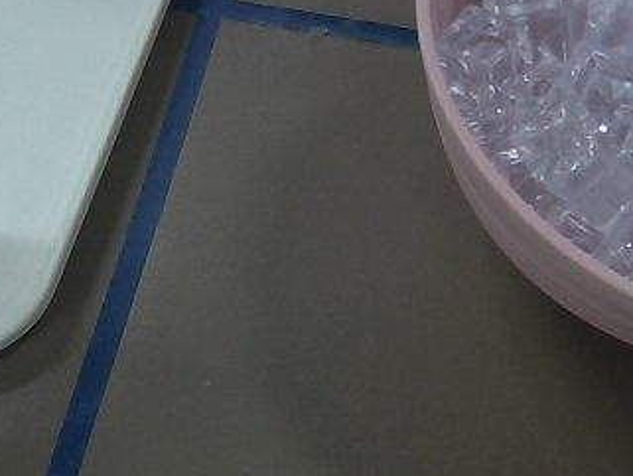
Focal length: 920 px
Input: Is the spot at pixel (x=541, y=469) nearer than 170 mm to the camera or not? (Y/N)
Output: N
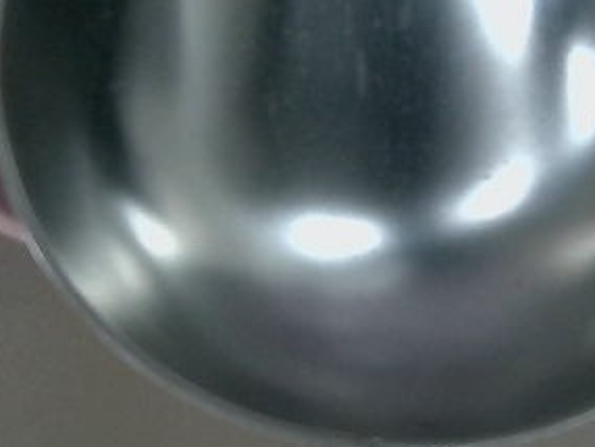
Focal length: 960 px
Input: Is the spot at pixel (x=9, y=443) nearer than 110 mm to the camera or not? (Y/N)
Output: N
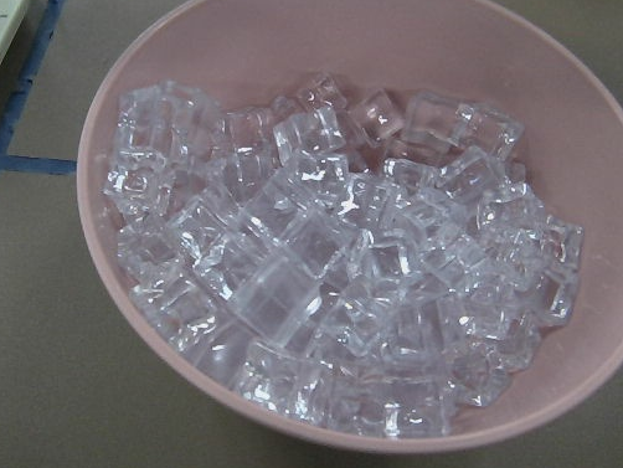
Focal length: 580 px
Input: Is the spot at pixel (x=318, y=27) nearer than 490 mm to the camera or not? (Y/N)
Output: Y
